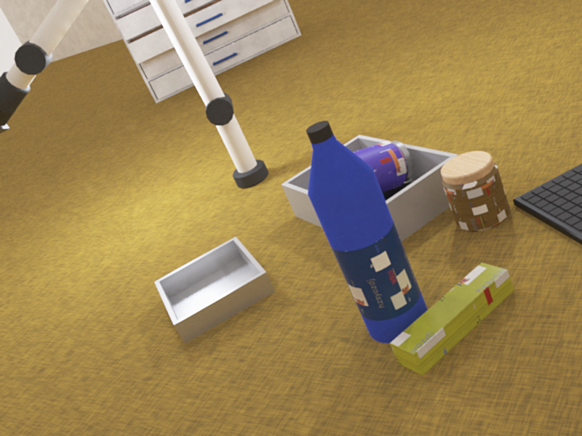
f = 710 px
**depth check: the tray @ column 212, row 284 vs the bottle @ column 362, row 236, which is farther**
The tray.

**Give the depth of the surface at column 190, row 302 relative to the camera.**
127 centimetres.

**How far from the camera would you say the box @ column 452, row 317 is?**
89 centimetres.

**Find the depth of the jar @ column 475, row 191.**
107 centimetres.

**how far away is the surface at column 326, row 25 from the camera in this shot**
281 centimetres.

**Determine the distance from the tray @ column 212, row 284 to the jar @ column 475, row 191.**
51 centimetres.

